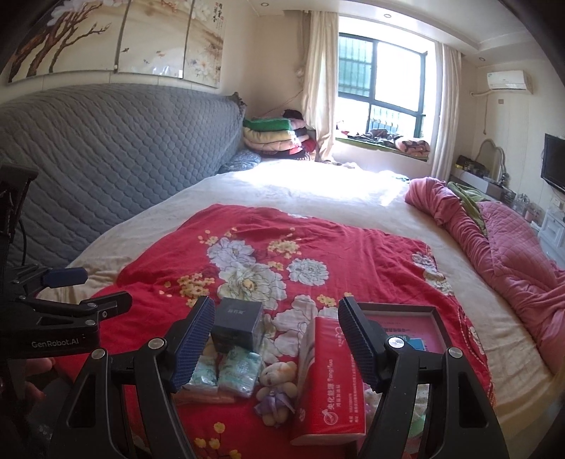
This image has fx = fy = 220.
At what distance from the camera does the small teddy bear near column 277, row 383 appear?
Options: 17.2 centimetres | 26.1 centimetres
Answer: 26.1 centimetres
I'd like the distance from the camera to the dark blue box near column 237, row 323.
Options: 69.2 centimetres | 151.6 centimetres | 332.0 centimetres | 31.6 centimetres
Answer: 31.6 centimetres
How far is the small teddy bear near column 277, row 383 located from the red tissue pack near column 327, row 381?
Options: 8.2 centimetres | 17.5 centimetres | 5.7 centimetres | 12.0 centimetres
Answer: 8.2 centimetres
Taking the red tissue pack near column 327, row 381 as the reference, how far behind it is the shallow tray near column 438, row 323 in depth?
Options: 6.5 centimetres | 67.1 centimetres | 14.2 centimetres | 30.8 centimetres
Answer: 14.2 centimetres
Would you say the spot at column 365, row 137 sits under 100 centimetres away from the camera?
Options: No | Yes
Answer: No
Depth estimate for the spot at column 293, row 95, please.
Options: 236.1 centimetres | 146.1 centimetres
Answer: 236.1 centimetres
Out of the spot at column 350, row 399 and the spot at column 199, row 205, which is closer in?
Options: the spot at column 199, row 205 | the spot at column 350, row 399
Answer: the spot at column 350, row 399
